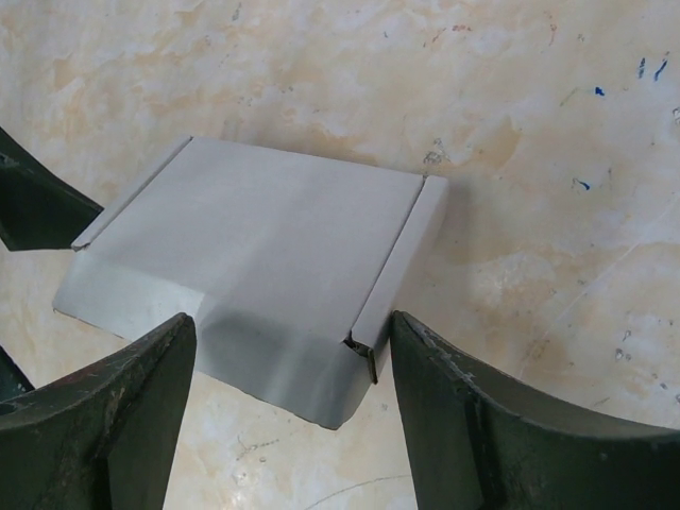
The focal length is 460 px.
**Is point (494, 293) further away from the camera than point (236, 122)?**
no

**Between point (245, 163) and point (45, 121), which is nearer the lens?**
point (245, 163)

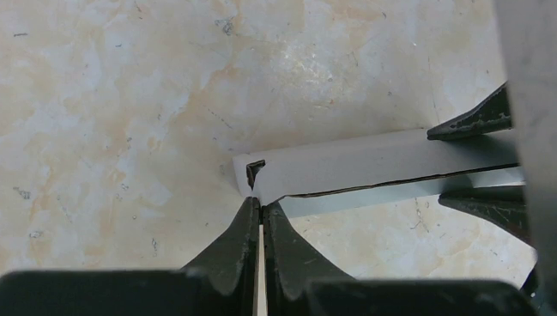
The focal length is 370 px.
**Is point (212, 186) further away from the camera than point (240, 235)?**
yes

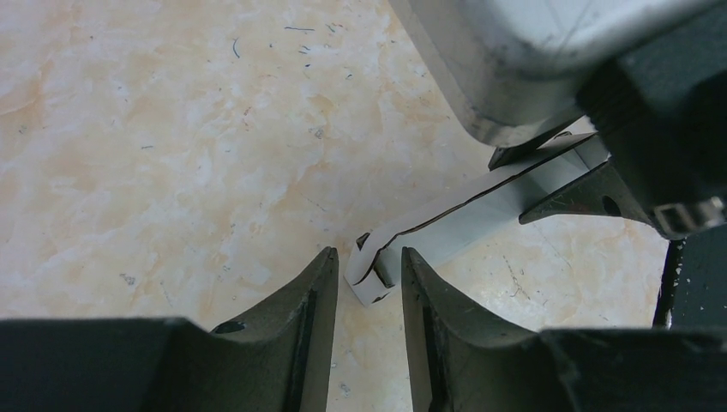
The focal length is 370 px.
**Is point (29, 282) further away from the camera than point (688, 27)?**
yes

